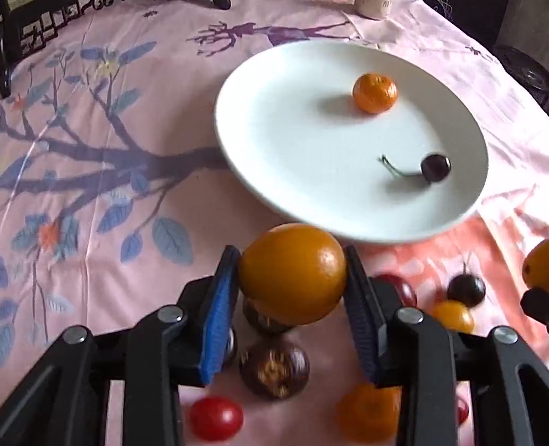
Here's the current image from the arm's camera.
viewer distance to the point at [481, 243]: 24.1 cm
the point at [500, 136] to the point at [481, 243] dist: 16.1 cm
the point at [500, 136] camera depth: 30.7 cm
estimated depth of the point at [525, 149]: 29.5 cm
